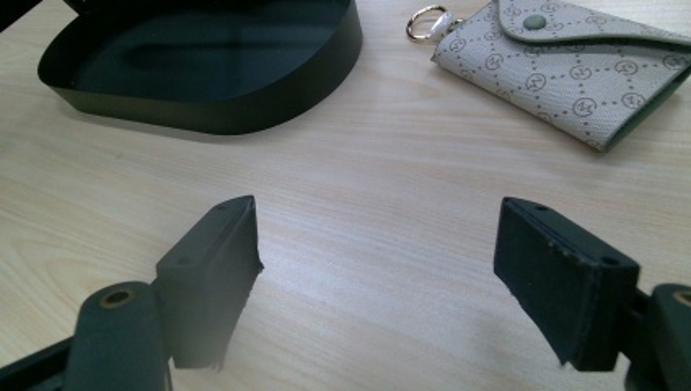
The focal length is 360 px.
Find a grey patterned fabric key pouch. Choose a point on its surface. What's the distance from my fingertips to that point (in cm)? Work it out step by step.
Where the fingertips would meet: at (372, 215), depth ≈ 11.2 cm
Grey patterned fabric key pouch: at (579, 64), depth ≈ 16.1 cm
Forward = object depth − fingertip depth = 16.1 − 11.2 = 4.9 cm
Right of the fingertips ≈ 9.8 cm
Down from the fingertips ≈ -6.6 cm
Straight-line distance = √(forward² + right² + down²) = √(4.9² + 9.8² + (-6.6)²) = 12.8 cm
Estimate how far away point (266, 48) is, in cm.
27.3
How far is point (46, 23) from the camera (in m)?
0.437
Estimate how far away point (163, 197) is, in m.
0.216
